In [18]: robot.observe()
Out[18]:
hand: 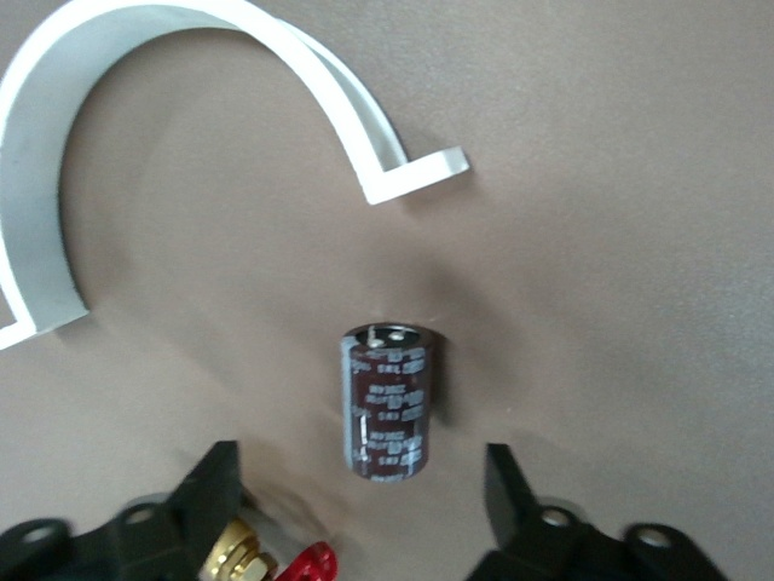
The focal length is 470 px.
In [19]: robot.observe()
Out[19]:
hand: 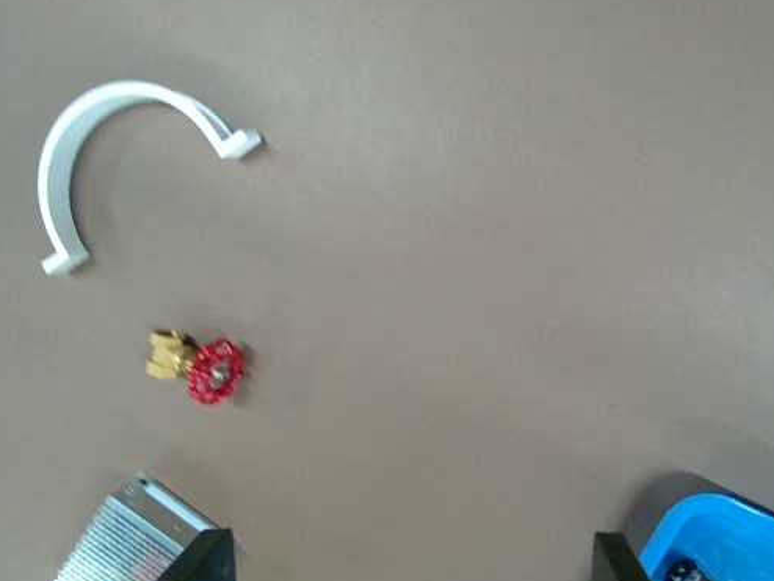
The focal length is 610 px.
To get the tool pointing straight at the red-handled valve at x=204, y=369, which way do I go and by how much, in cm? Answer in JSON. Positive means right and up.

{"right_cm": -17.3, "up_cm": 1.1}

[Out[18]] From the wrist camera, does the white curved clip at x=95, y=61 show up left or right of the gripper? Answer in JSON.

{"value": "left"}

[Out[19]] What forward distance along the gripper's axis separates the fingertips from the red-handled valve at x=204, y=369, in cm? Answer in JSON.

{"value_cm": 28.6}

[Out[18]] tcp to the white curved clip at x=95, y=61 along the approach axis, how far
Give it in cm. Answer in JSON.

{"value_cm": 1.2}

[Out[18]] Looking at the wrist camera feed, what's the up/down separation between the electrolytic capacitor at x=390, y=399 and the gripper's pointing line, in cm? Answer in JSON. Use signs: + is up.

{"up_cm": 3.1}

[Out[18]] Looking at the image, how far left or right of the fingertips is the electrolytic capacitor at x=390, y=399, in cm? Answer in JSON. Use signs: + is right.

{"right_cm": 1.0}

